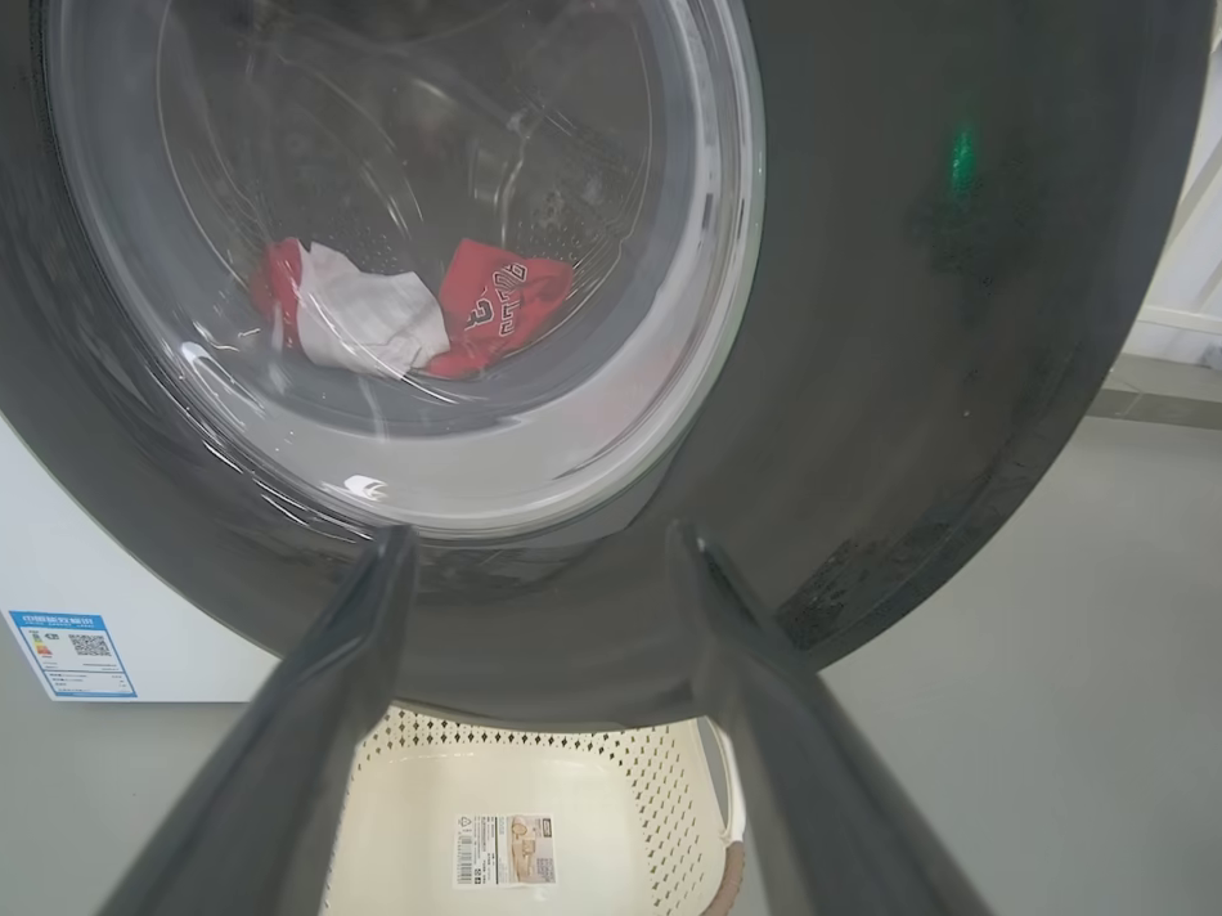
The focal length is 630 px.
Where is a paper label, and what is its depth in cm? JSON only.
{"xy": [504, 843], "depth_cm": 52.2}
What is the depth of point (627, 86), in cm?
34.2
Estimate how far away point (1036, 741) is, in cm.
68.5
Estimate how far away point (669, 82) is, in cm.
32.4
